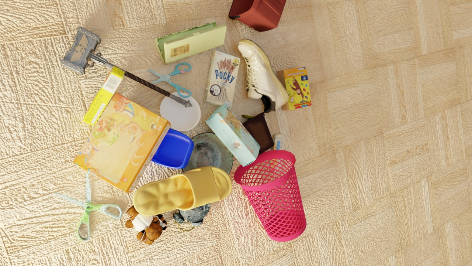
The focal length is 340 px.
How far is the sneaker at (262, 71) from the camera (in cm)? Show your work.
Edge pixels: (239, 41), (276, 110)
Real size across the view ≈ 23.1 cm
Apparent size = √((276 − 239)² + (110 − 41)²) = 78 px
Depth = focal length × real size / apparent size = 340 × 23.1 / 78 = 100.7 cm
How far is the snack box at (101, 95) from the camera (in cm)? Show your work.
Edge pixels: (119, 69), (87, 123)
Real size across the view ≈ 14.8 cm
Apparent size = √((119 − 87)² + (123 − 69)²) = 63 px
Depth = focal length × real size / apparent size = 340 × 14.8 / 63 = 79.9 cm
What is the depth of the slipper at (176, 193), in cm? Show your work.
Edge pixels: (134, 207), (230, 177)
Real size across the view ≈ 25.8 cm
Apparent size = √((230 − 134)² + (207 − 177)²) = 101 px
Depth = focal length × real size / apparent size = 340 × 25.8 / 101 = 86.9 cm
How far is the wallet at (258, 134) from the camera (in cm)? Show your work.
Edge pixels: (252, 117), (269, 148)
Real size across the view ≈ 10.8 cm
Apparent size = √((269 − 252)² + (148 − 117)²) = 35 px
Depth = focal length × real size / apparent size = 340 × 10.8 / 35 = 104.9 cm
